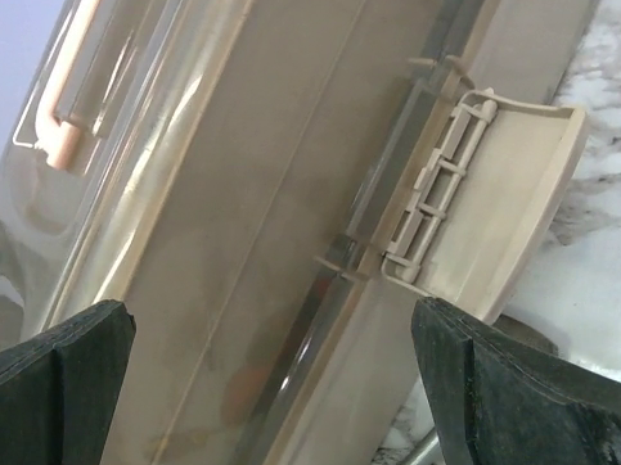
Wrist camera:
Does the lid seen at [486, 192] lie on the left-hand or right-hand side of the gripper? right
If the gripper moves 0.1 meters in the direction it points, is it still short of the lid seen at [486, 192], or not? no
